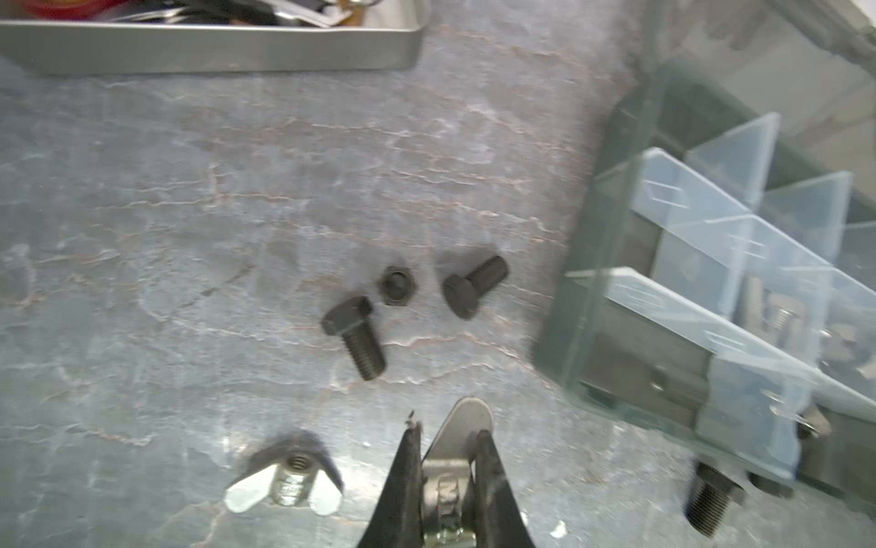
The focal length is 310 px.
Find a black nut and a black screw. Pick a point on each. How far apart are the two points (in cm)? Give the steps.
Black nut: at (397, 286), depth ≈ 17.4 cm
Black screw: at (345, 322), depth ≈ 15.3 cm
Gap in the image plane ≈ 2.8 cm
Depth gap = 17.4 - 15.3 = 2.1 cm
Straight-line distance = sqrt(gap in the image plane^2 + depth gap^2) = sqrt(2.8^2 + 2.1^2) = 3.5 cm
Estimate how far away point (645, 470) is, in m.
0.219
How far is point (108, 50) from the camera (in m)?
0.139
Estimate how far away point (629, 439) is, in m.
0.216
